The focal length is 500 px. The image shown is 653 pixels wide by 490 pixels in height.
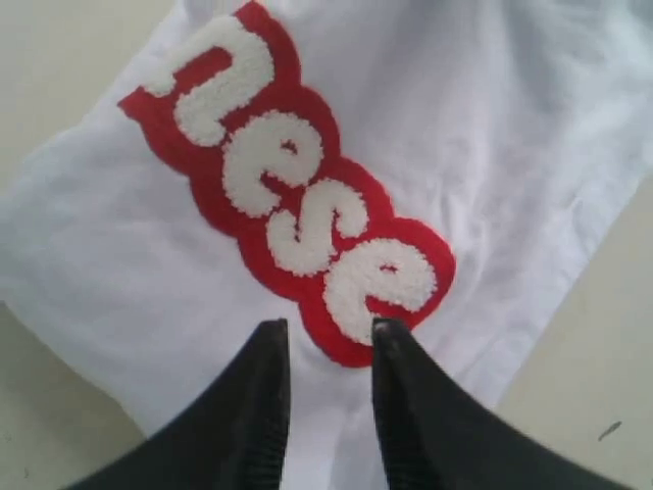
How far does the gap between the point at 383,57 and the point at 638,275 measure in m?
0.16

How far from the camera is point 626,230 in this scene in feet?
0.82

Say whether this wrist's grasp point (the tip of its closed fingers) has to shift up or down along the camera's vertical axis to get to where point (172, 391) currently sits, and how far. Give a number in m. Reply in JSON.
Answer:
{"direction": "down", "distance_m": 0.034}

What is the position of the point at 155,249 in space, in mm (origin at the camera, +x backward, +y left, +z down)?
(-206, 69, 11)

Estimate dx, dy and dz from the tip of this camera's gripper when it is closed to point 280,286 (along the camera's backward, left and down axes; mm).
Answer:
(-91, 20, -5)

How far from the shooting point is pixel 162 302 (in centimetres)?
20.1

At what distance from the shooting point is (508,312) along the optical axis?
0.23 meters

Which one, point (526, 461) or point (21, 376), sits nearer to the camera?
point (526, 461)

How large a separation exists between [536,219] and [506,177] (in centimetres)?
2.4

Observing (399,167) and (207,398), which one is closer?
(207,398)

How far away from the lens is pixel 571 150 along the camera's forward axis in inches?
9.32

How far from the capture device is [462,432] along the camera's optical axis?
7.1 cm

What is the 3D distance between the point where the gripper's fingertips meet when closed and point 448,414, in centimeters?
4.7

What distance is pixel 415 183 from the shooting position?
0.22 m

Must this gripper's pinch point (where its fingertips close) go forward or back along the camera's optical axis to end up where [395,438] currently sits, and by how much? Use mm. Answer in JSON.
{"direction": "back", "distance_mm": 26}

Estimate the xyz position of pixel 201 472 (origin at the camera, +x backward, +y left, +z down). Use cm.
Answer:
(-6.2, 1.5, 3.0)

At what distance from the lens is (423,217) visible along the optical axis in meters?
0.22

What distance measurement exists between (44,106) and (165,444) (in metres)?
0.22

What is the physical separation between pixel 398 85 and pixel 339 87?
0.03 m

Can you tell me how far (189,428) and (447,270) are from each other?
162 millimetres

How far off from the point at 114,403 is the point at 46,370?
0.109 feet

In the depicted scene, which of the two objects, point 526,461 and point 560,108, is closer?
point 526,461

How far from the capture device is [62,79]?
0.24m

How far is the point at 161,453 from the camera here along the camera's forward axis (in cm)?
6.7

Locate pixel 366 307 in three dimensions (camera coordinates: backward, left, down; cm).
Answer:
(-21.3, -1.8, 3.6)
